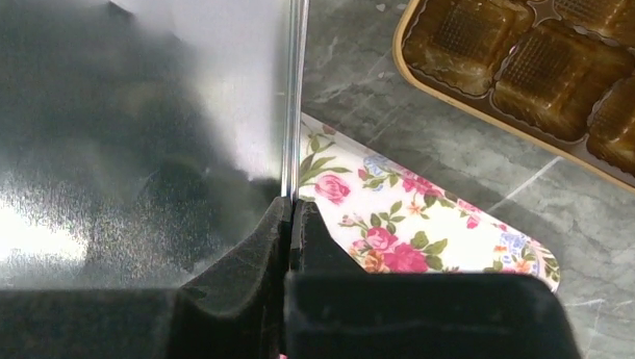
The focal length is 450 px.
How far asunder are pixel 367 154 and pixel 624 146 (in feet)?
0.414

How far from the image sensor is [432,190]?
0.248 m

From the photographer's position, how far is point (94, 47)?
0.506 ft

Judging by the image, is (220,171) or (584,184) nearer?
(220,171)

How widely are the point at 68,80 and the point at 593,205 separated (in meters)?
0.262

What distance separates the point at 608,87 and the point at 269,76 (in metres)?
0.140

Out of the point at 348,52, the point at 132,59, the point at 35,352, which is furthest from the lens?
the point at 348,52

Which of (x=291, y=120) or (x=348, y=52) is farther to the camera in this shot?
(x=348, y=52)

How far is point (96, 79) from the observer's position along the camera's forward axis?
0.520 ft

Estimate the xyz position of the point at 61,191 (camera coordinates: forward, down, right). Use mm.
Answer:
(171, 5, -97)

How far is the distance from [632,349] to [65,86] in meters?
0.326

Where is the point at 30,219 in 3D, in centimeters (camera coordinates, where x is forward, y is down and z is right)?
(17.4, 1.5, -11.1)

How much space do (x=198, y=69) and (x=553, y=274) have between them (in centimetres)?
21.2

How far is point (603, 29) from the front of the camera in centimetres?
20.6

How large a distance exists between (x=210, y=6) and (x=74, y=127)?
67mm

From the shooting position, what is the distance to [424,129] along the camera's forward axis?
250mm

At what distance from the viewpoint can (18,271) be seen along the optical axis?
0.181 m

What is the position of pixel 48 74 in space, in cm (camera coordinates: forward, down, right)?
(15.7, -3.7, -9.5)

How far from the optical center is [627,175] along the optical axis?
18.9 cm

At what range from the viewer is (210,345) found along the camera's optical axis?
0.042 m

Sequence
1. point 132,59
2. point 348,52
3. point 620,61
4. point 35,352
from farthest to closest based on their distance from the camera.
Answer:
point 348,52 > point 620,61 > point 132,59 > point 35,352

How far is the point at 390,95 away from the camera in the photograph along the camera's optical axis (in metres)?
0.247

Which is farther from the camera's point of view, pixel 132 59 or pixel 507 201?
pixel 507 201
